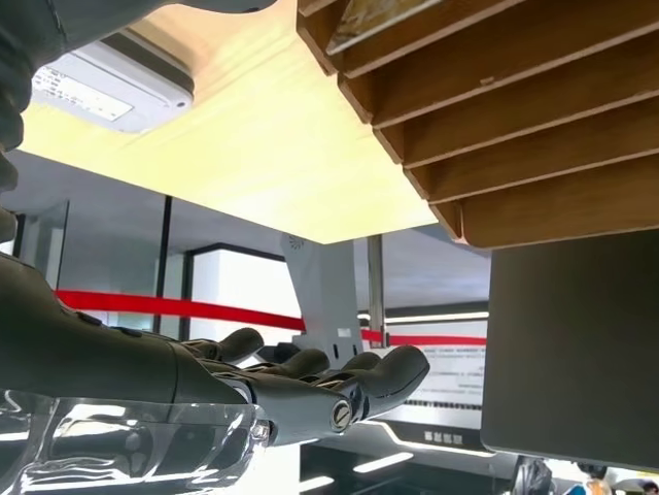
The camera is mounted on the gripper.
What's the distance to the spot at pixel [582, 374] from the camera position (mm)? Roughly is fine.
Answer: 214 mm
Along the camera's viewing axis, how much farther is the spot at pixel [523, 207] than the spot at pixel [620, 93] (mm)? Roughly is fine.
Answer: 62 mm
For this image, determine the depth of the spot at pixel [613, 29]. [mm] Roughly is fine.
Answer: 131 mm
